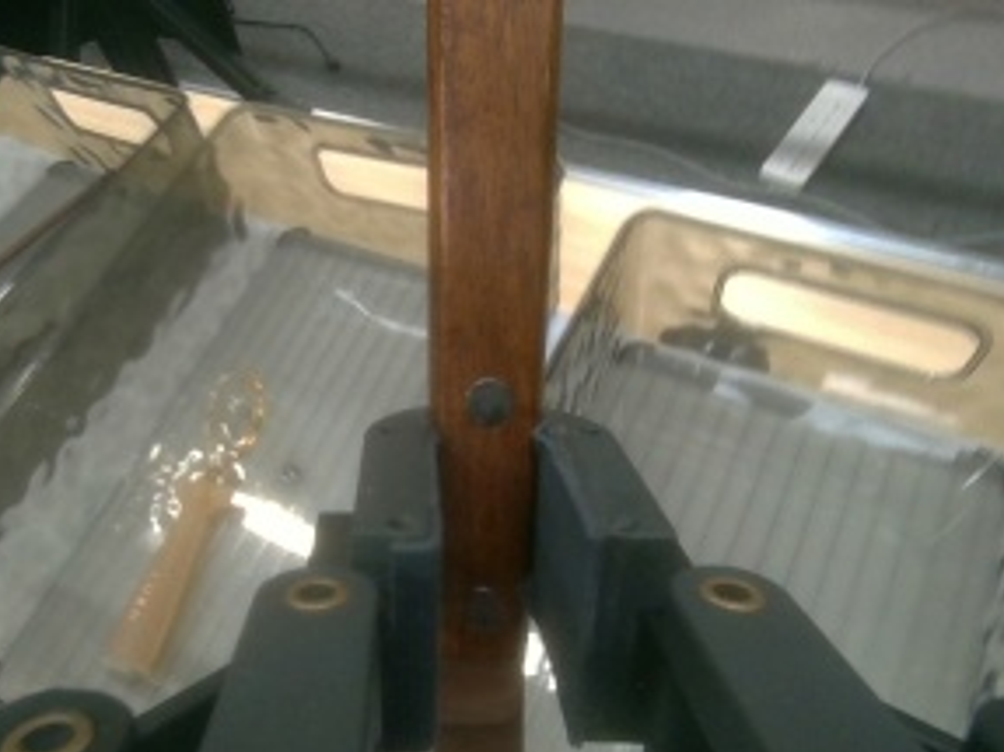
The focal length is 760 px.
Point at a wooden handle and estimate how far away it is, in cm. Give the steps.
Position in the image: (145, 627)
Edges: (129, 669), (213, 477)
Size in pixels = √((213 - 129)² + (669 - 477)²) = 210 px
Real size ≈ 8.2 cm
Depth = focal length × real size / size in pixels = 760 × 8.2 / 210 = 29.7 cm
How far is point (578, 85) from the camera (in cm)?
150.0
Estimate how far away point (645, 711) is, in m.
0.074
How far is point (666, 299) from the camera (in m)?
0.300
